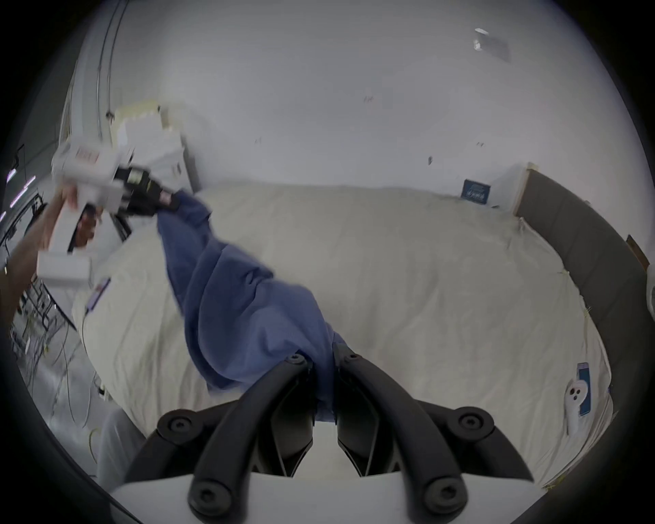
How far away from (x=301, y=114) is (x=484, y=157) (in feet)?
3.302

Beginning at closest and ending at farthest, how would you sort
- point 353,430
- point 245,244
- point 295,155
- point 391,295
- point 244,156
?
1. point 353,430
2. point 391,295
3. point 245,244
4. point 295,155
5. point 244,156

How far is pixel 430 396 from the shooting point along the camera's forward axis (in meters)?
0.234

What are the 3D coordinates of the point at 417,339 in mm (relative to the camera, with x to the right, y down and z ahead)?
(165, 142, 314)

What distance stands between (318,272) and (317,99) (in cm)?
91.9

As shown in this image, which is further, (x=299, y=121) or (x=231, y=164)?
(x=231, y=164)

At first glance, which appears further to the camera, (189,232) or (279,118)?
(279,118)

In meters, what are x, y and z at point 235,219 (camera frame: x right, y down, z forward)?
(-0.363, -0.167, 0.695)

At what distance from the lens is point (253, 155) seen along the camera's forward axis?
3.418 feet

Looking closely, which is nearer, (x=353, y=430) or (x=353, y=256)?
(x=353, y=430)

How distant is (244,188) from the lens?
1.016 metres

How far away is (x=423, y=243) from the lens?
0.532m

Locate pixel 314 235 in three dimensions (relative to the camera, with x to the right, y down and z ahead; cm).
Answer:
(-4.1, -8.2, 58.3)

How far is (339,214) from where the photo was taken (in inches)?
27.31

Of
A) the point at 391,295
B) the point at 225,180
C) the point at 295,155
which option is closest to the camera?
the point at 391,295

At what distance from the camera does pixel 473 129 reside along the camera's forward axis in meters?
0.643

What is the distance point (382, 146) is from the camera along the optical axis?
85.8 centimetres

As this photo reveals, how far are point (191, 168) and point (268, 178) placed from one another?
2.477ft

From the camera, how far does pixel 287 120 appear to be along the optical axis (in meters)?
0.872

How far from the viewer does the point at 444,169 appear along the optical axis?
83.0cm

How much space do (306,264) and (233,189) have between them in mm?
859

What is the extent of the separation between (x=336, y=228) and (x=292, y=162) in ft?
2.201

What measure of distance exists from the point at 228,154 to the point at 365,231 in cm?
111.0
